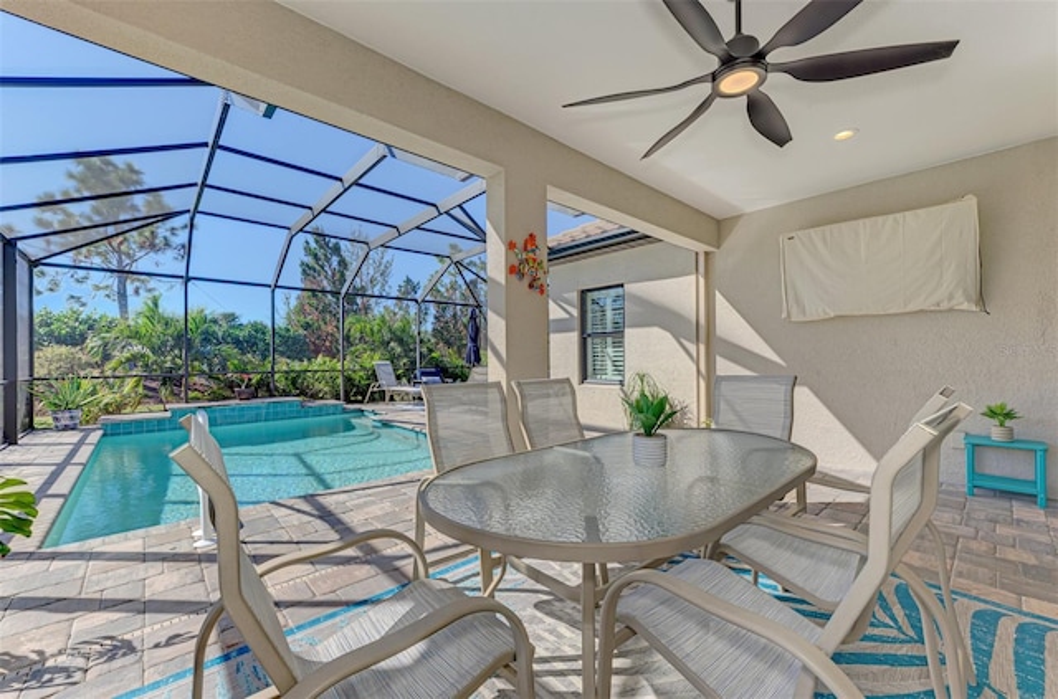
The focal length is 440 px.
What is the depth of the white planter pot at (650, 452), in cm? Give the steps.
Edges: (632, 449), (667, 449)
Physical size ~ 16.3 cm
Size in pixels = 667 - 632 = 35 px
Distance = focal length * physical size / size in pixels = 440 * 16.3 / 35 = 204.9 cm
